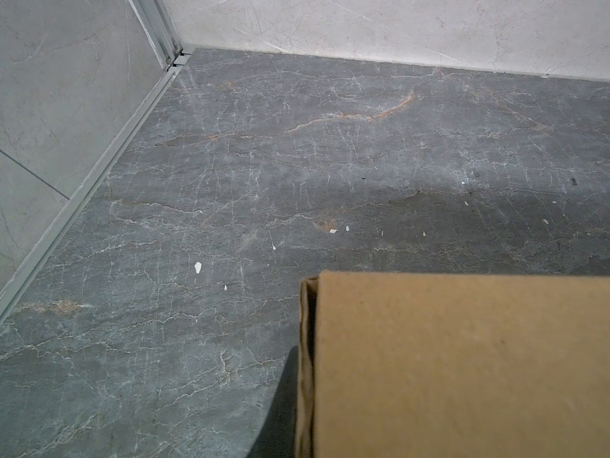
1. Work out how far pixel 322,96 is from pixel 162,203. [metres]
0.232 m.
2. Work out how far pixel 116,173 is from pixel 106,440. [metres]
0.239 m.
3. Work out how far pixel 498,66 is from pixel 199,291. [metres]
0.473 m.
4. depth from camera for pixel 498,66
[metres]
0.348 m.
